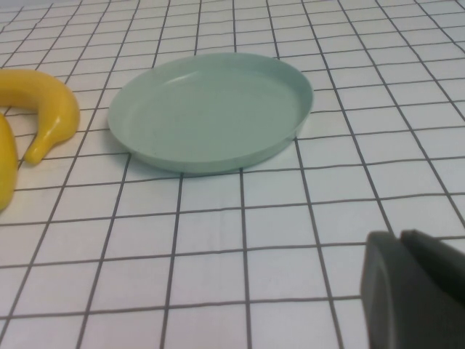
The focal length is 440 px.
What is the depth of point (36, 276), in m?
0.28
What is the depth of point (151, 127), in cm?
40.1
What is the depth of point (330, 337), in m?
0.24
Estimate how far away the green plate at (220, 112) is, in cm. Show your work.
Real size ~ 18.3 cm
Edge pixels: (109, 123), (312, 103)
Size in pixels = sqrt((312 - 109)**2 + (123 - 103)**2) = 204 px
Depth = focal length * real size / size in pixels = 440 * 18.3 / 204 = 39.5 cm
